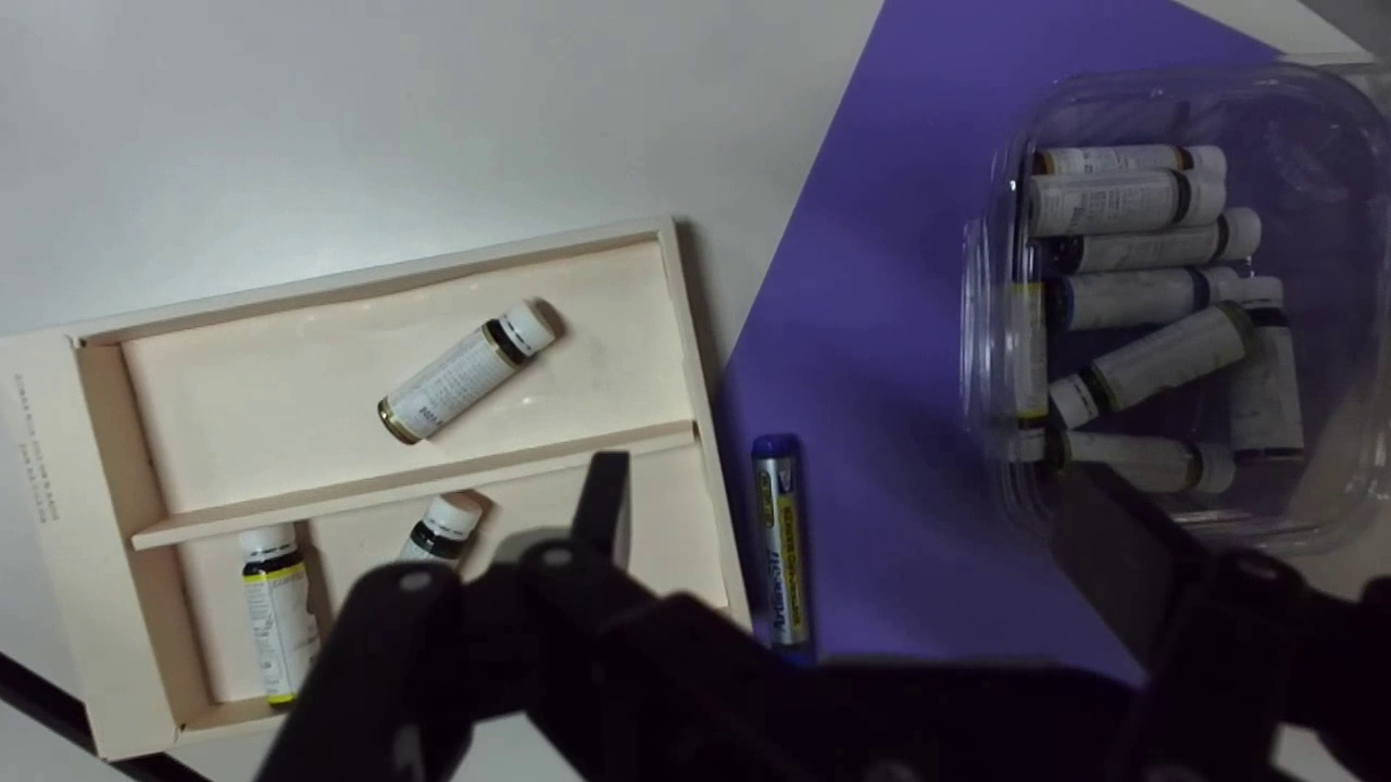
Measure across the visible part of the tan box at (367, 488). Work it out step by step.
Physical span: about 28.3 cm
Edges: (44, 552), (711, 421)
Span in the image = sqrt((711 - 44)^2 + (552 - 421)^2) = 680 px
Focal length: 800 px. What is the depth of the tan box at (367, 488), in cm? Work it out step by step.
Depth = focal length * physical span / span in the image = 800 * 28.3 / 680 = 33.3 cm
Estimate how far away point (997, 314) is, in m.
0.33
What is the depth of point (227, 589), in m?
0.36
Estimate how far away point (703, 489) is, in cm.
35.6
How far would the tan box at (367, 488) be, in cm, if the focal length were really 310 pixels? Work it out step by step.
Depth = focal length * physical span / span in the image = 310 * 28.3 / 680 = 12.9 cm
